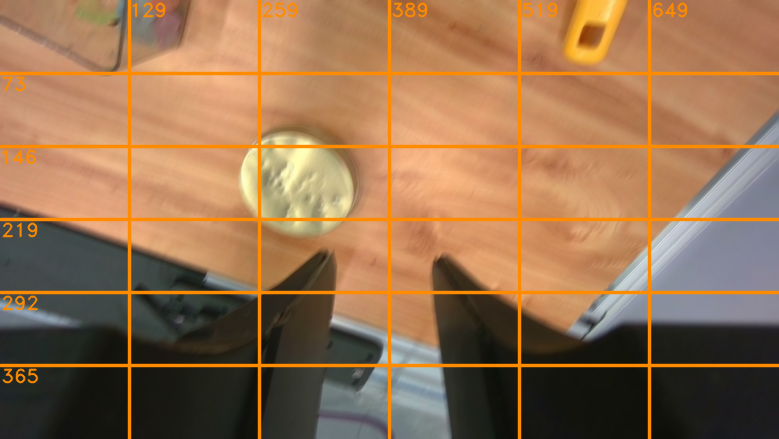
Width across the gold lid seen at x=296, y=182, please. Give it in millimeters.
approx. 81 millimeters

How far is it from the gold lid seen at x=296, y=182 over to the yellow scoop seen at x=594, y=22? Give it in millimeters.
approx. 202 millimeters

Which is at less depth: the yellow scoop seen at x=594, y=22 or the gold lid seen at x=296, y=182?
the yellow scoop

